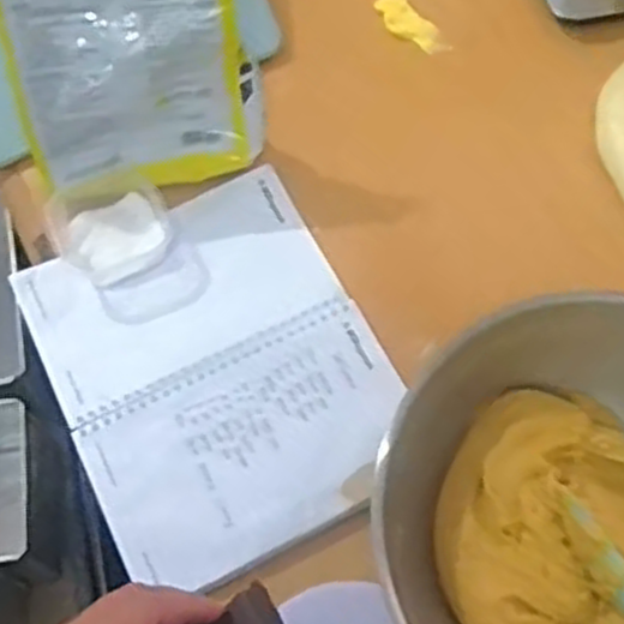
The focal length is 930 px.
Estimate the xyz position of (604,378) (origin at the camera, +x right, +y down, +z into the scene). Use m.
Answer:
(0.185, 0.042, 0.581)

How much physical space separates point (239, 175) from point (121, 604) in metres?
0.371

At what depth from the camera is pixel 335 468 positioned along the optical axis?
1.972ft

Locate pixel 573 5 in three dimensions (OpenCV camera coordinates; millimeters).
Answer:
(221, -260, 770)

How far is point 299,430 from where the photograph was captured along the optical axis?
0.616 m

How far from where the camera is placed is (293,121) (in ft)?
2.717

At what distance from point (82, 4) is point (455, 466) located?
15.02 inches

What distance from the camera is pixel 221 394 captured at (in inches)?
24.75

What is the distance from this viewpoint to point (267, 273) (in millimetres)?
670

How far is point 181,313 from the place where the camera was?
66.2cm

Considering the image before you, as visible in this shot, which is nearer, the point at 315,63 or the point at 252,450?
the point at 252,450

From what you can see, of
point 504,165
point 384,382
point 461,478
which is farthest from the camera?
point 504,165

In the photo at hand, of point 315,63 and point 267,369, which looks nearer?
point 267,369

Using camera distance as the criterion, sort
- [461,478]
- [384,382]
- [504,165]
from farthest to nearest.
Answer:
[504,165] → [384,382] → [461,478]

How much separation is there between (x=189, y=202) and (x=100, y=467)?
208 millimetres

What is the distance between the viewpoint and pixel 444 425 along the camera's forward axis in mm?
556

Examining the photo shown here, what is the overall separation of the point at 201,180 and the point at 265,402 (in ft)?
0.601

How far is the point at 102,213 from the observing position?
69.2 cm

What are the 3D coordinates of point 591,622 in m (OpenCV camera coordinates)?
(0.160, 0.177, 0.527)

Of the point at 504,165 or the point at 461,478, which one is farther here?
the point at 504,165

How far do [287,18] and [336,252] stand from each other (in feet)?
0.849

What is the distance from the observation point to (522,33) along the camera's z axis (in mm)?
793

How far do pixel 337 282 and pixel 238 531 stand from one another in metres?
0.187
